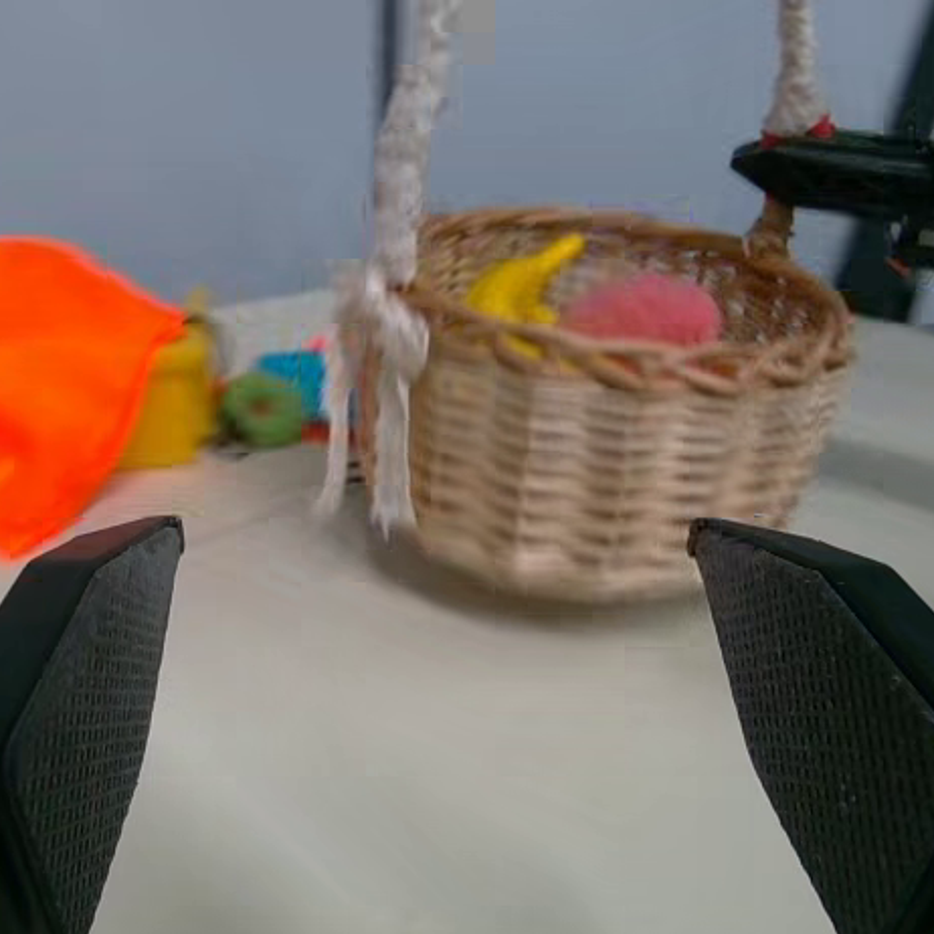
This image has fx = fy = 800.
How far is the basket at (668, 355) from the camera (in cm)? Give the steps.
Actual size ≈ 17.4 cm
Edge pixels: (374, 261), (834, 409)
Apparent size = √((834 − 374)² + (409 − 261)²) = 483 px
Distance = focal length × actual size / apparent size = 800 × 17.4 / 483 = 28.8 cm
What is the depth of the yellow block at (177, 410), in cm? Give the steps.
Actual size ≈ 8.3 cm
Edge pixels: (159, 465), (205, 331)
Apparent size = √((205 − 159)² + (465 − 331)²) = 142 px
Distance = focal length × actual size / apparent size = 800 × 8.3 / 142 = 46.8 cm
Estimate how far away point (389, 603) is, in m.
0.332
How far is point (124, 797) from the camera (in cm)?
8.0
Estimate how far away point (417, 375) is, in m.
0.281
